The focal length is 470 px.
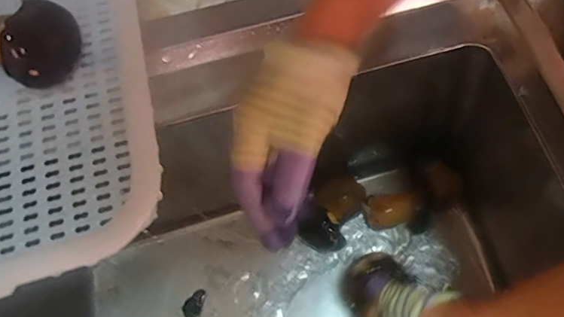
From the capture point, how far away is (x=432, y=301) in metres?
0.416

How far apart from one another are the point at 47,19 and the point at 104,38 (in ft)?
0.176

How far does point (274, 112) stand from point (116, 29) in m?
0.226

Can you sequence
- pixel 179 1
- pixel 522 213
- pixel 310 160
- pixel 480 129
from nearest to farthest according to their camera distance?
pixel 310 160 → pixel 480 129 → pixel 522 213 → pixel 179 1

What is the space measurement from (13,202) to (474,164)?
1.681ft

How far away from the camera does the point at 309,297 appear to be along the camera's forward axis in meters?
0.605

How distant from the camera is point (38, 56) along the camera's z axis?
1.309 feet

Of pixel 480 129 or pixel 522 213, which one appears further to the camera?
pixel 522 213

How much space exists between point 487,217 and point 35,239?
1.725 ft

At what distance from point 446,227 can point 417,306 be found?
0.689 ft

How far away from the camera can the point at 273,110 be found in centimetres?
28.8

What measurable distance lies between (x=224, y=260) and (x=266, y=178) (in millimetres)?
353

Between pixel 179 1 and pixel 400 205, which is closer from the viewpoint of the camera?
pixel 400 205

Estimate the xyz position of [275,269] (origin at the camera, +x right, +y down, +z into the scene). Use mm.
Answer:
(-5, 141, 619)

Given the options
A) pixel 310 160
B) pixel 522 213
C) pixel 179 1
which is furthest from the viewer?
pixel 179 1

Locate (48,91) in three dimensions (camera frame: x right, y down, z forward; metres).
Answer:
(-0.191, -0.057, 0.420)

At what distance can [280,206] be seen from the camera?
11.82 inches

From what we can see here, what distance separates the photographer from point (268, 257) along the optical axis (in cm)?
62.6

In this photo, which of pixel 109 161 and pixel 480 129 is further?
pixel 480 129

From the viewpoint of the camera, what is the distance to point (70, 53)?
41.6 cm

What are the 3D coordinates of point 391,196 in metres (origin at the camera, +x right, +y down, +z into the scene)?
(0.140, 0.049, 0.594)

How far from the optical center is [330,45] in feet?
0.975

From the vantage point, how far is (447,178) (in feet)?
1.929
